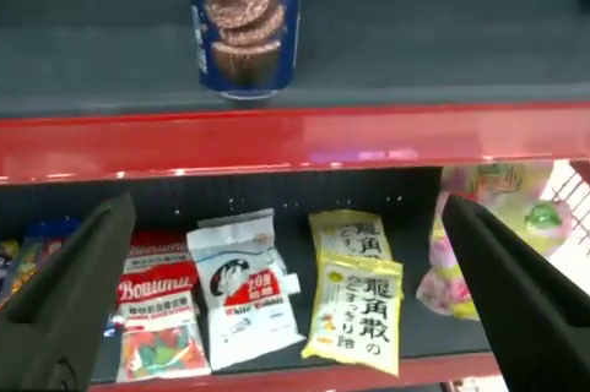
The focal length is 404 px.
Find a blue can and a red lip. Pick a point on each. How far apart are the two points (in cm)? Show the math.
Blue can: pixel (246, 49), depth ≈ 23.6 cm
Red lip: pixel (258, 146), depth ≈ 26.1 cm
Offset in the image plane ≈ 5.3 cm
Depth offset = 26.1 − 23.6 = 2.5 cm
Distance = √(offset in the image plane² + depth offset²) = √(5.3² + 2.5²) = 5.9 cm
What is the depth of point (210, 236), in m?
0.64
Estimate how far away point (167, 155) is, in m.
0.26
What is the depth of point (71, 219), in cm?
70.1
